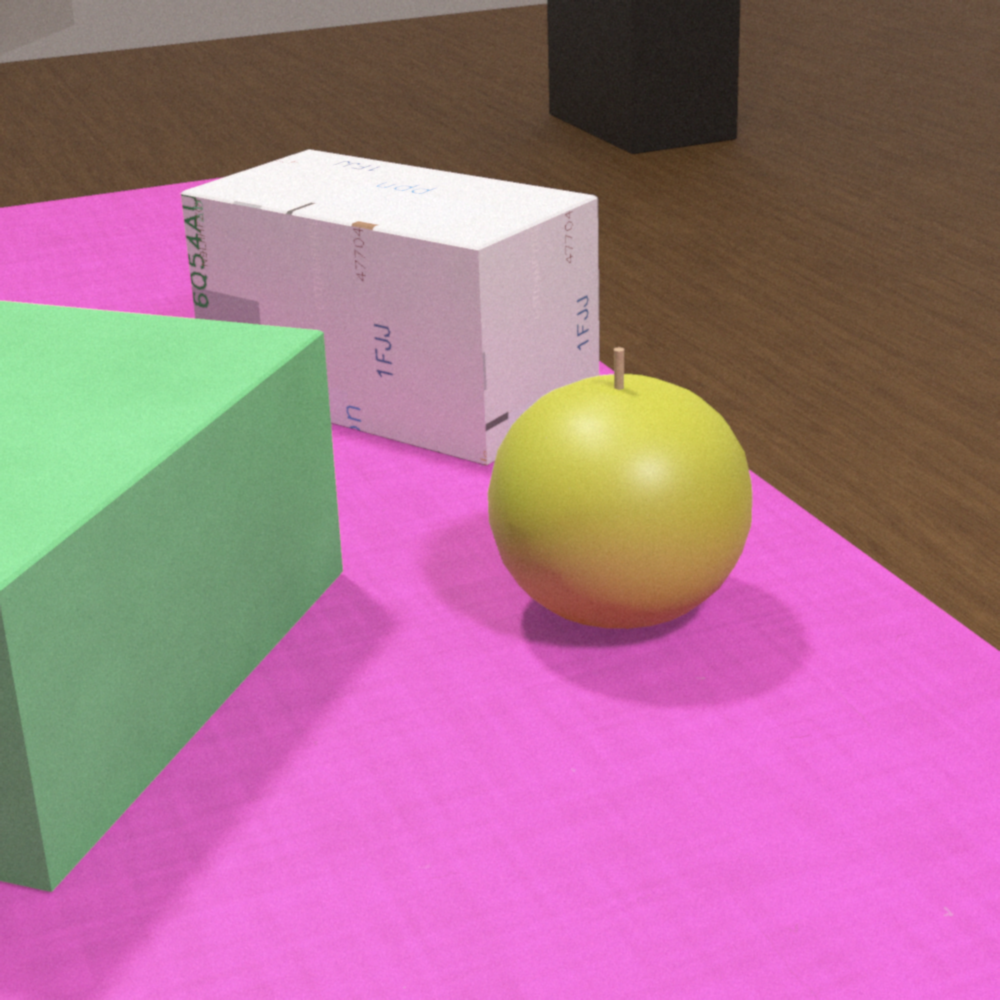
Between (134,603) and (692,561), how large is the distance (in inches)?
5.24

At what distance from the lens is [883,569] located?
47.3 centimetres

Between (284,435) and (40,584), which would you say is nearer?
(40,584)

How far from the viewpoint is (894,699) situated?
0.414m

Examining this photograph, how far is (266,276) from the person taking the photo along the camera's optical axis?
570 mm

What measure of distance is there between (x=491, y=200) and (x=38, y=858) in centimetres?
27.9

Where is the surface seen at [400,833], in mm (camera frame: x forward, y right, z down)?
(373, -21, 71)

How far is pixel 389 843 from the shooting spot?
0.370 metres

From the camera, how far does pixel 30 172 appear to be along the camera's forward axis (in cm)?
364.1

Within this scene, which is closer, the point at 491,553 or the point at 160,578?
the point at 160,578

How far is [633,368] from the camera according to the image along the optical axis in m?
2.511

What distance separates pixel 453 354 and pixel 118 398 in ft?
0.475

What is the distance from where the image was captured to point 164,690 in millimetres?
392

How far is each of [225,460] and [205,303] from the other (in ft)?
0.646

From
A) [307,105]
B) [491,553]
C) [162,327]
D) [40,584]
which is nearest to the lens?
[40,584]

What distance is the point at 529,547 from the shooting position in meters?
0.424

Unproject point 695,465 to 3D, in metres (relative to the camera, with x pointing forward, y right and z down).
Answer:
(0.417, 0.047, -0.008)

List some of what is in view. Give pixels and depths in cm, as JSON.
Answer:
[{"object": "box", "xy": [407, 288], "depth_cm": 53.4}]
